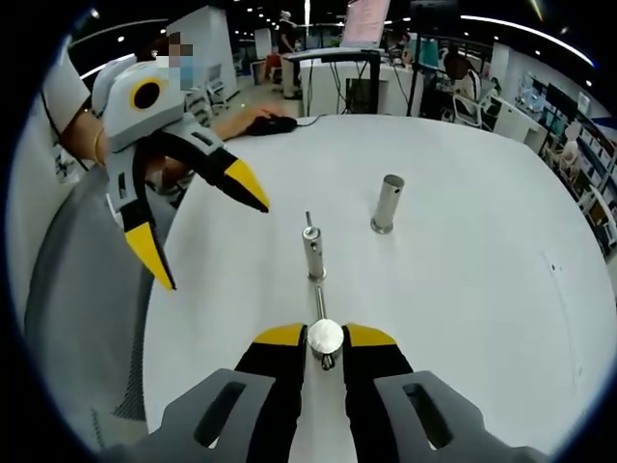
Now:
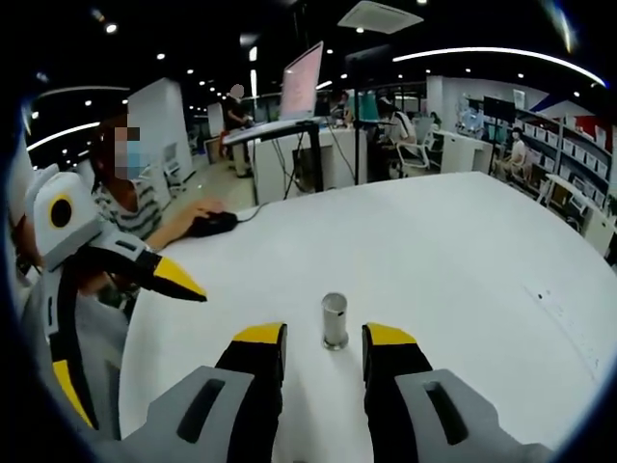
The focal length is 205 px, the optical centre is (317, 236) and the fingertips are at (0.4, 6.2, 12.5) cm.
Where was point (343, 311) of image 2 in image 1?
[399, 188]
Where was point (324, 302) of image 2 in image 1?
[385, 180]
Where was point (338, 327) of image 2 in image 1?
[390, 208]
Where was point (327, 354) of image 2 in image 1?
[373, 236]
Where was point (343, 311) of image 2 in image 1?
[400, 188]
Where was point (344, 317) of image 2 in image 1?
[398, 196]
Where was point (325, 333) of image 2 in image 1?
[375, 214]
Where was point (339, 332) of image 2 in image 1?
[389, 215]
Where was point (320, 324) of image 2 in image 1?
[372, 204]
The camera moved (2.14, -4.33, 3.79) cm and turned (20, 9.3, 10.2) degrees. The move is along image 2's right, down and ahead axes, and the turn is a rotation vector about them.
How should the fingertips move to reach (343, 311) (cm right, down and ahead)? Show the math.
Same point in image 1: (399, 188)
Lens distortion: too large to triangulate
Depth by eye ≈ 14.3 cm
Right of the camera ≈ 1.9 cm
Down from the camera ≈ 5.5 cm
Offset = (right, down, depth) - fingertips = (1.9, 5.5, 14.3) - (0.4, 6.2, 12.5) = (1.5, -0.7, 1.8) cm
Between the fingers? no
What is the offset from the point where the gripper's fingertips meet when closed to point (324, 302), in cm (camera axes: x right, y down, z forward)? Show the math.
Same point in image 1: (385, 180)
Lens distortion: too large to triangulate
Depth by eye ≈ 15.0 cm
Right of the camera ≈ 0.5 cm
Down from the camera ≈ 5.0 cm
Offset = (right, down, depth) - fingertips = (0.5, 5.0, 15.0) - (0.4, 6.2, 12.5) = (0.1, -1.2, 2.5) cm
Between the fingers? no
